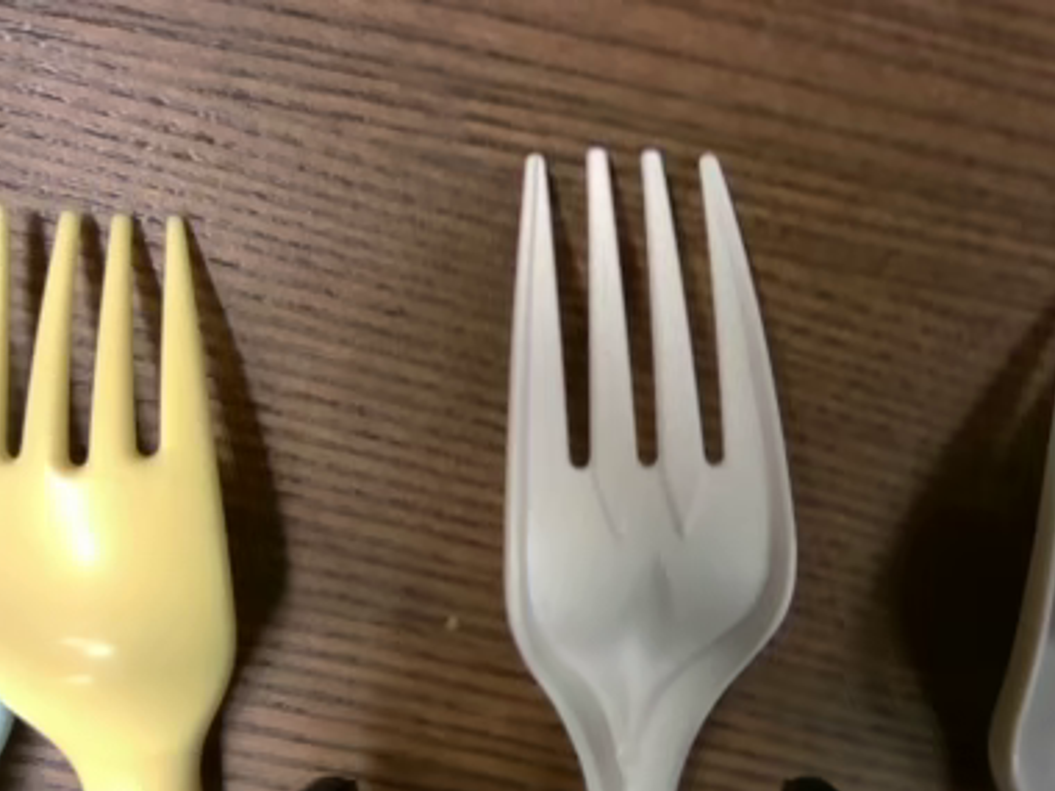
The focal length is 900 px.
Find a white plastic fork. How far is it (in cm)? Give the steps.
Position in the image: (648, 545)
Endpoints: (506, 574), (792, 574)
Apparent size = 792 − 506 = 286 px
Physical size ≈ 3.0 cm
Depth = focal length × physical size / apparent size = 900 × 3.0 / 286 = 9.4 cm
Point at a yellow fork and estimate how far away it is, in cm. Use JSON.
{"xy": [93, 578], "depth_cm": 8.6}
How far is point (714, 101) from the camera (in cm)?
9.3
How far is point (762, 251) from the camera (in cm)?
9.7
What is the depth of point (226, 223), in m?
0.092
